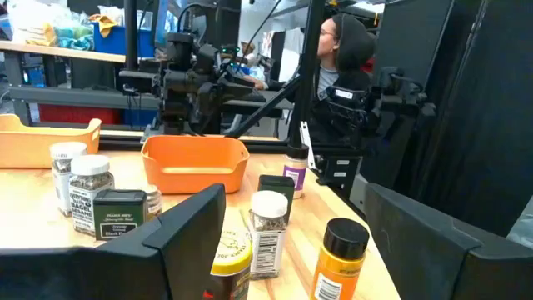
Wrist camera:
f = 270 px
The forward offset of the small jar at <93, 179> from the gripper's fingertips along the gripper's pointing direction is 9 inches.
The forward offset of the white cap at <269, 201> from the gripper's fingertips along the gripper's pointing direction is 7 inches.
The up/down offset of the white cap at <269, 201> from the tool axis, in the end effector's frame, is 4 inches down.
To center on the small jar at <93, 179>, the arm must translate left.
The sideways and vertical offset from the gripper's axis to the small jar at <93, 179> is 10 inches left and 4 inches down.
